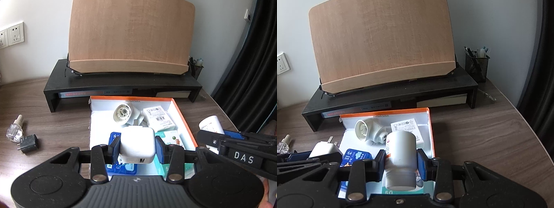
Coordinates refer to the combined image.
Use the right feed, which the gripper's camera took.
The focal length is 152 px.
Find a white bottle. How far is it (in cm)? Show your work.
Position in the image: (400, 153)
Opposite edges: (400, 130), (400, 191)
Apparent span = 191 - 130 = 61 px
Actual span ≈ 5.4 cm
Depth = focal length * actual span / apparent span = 152 * 5.4 / 61 = 13.5 cm
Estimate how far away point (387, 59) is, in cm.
37.8
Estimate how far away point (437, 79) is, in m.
0.383
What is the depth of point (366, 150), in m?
0.336
